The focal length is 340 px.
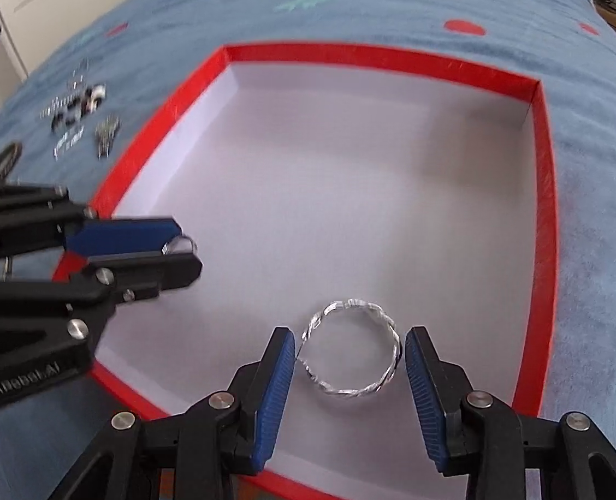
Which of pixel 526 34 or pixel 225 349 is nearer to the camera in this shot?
pixel 225 349

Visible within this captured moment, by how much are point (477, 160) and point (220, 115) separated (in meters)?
0.168

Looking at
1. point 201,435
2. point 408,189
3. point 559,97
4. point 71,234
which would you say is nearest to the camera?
point 201,435

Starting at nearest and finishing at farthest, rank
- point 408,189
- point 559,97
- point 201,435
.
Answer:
point 201,435 < point 408,189 < point 559,97

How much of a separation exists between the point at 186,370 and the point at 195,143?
142mm

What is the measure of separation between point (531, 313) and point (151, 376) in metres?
0.156

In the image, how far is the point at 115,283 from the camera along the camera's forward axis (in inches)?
4.39

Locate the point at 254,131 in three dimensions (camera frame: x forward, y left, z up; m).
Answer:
(0.199, 0.035, 0.073)

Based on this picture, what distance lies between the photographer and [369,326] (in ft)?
0.416

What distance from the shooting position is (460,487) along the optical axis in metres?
0.086

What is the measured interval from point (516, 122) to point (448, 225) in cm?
8.1

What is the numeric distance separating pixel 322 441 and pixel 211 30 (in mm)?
398

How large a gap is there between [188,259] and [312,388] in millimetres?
75

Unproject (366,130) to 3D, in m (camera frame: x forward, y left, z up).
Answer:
(0.184, -0.032, 0.069)

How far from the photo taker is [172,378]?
0.130 m

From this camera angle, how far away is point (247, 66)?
20.4 centimetres

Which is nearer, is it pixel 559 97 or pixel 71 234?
pixel 71 234

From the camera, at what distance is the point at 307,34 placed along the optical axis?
0.272 m

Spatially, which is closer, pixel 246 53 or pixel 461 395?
pixel 461 395

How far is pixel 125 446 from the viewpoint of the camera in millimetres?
59

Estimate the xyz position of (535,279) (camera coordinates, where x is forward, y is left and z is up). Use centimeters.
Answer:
(10.1, -8.2, -1.1)

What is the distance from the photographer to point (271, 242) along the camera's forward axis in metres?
0.155

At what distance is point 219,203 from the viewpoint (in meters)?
0.173
